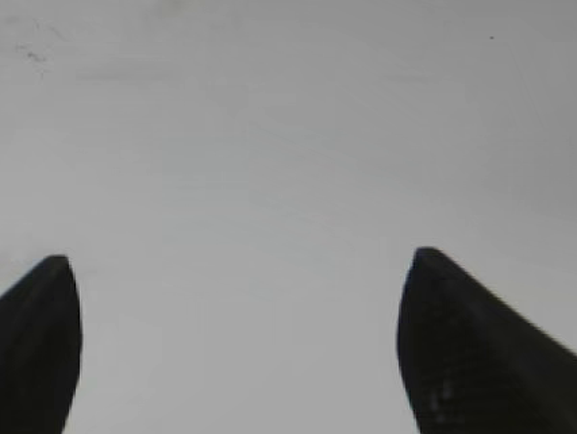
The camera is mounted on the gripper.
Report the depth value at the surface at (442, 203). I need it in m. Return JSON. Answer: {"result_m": 0.400}
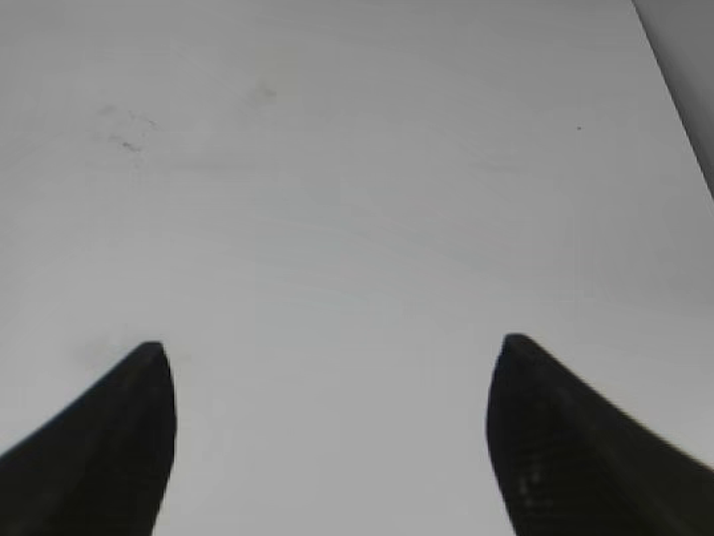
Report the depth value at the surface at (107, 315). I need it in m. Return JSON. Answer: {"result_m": 0.354}
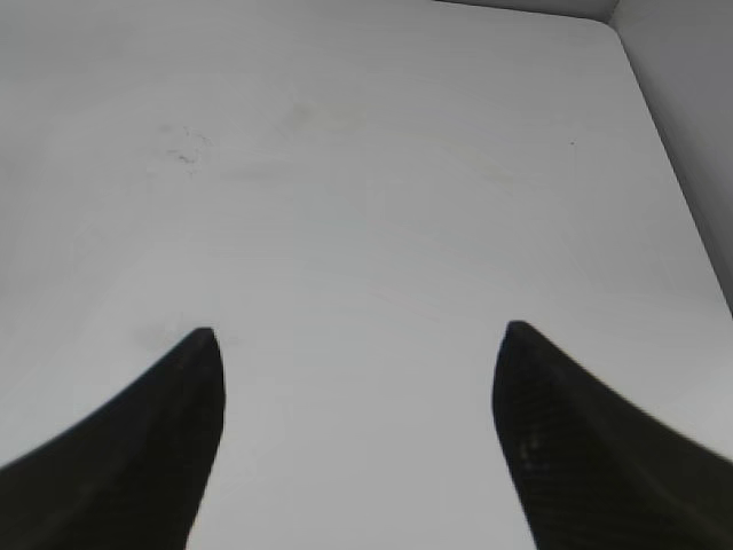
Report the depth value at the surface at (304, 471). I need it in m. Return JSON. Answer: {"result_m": 0.304}
